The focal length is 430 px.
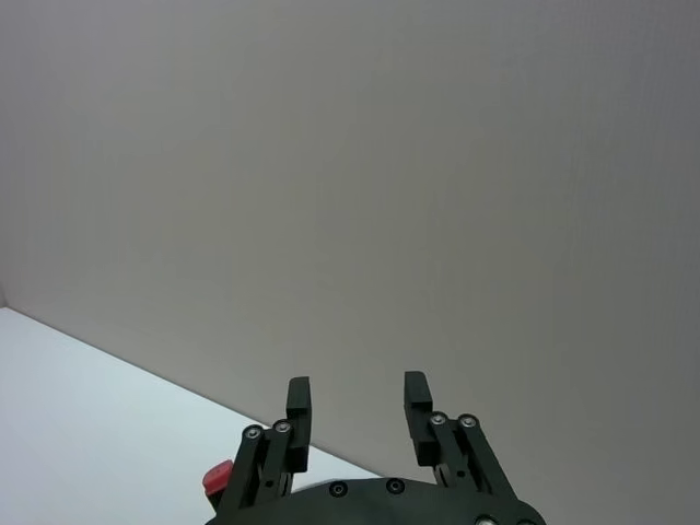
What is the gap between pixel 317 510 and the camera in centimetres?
10.0

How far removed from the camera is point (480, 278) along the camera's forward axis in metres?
0.279

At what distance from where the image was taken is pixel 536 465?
0.292 m

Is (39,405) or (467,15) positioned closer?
(467,15)

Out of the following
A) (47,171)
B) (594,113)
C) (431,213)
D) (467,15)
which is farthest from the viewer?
(47,171)

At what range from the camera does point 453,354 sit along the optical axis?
30.6 cm

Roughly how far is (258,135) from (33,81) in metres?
0.353

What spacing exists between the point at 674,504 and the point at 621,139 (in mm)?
213

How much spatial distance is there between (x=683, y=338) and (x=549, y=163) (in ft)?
0.381

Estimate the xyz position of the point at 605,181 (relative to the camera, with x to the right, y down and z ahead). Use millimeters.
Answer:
(137, -43, 226)

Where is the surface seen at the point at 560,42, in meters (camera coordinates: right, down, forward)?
(0.111, -0.115, 0.221)

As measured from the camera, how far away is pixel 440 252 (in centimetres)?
29.0

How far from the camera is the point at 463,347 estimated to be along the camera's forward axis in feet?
0.983

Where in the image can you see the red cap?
[220,479]

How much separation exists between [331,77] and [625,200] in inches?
7.84

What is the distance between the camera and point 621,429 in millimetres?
255

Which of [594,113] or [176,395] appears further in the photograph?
[176,395]

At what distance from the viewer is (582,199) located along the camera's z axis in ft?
0.771
